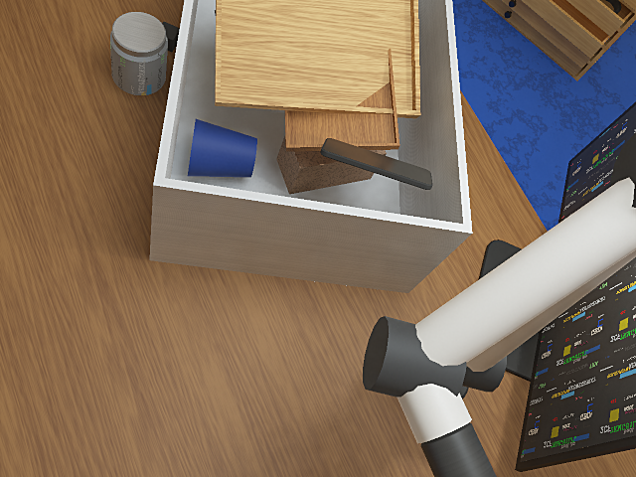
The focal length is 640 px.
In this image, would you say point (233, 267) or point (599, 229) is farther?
point (233, 267)

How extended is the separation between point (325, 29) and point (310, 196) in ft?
0.85

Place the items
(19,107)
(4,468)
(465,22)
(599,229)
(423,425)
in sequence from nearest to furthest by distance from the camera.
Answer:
(599,229) < (423,425) < (4,468) < (19,107) < (465,22)

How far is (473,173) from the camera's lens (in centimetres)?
115.1

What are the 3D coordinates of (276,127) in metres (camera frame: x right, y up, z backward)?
(-0.070, 0.187, -1.082)

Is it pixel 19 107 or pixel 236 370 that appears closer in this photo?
pixel 236 370

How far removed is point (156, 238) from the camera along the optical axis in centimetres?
86.4

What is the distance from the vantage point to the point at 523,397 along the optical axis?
98.5 centimetres

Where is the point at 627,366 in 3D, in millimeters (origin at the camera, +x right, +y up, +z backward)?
(344, -142, -711)

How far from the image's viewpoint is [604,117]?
2.46 meters

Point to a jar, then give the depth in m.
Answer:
[138, 53], 0.953 m

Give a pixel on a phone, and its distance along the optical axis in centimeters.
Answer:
[377,163], 85.6 centimeters

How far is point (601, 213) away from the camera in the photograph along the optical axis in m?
0.54

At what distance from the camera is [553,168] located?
227.7 cm

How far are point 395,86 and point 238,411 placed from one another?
52.0 cm

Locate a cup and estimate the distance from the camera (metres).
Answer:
[221, 152], 0.945 metres

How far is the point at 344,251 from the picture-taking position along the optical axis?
2.895ft

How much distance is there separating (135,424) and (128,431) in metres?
0.01

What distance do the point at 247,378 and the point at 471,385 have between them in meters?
0.30

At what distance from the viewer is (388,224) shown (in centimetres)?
80.5
